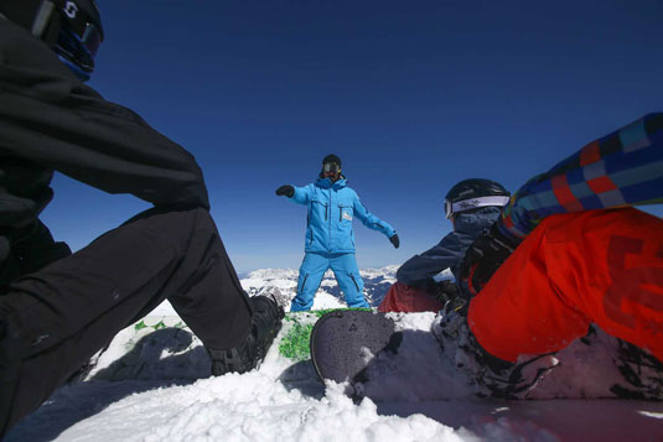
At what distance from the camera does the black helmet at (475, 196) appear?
Around 131.5 cm
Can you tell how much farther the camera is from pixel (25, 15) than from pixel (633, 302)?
Around 11.9 cm
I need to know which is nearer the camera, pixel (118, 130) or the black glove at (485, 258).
Pixel (118, 130)
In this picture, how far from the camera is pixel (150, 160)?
Around 59.2 cm
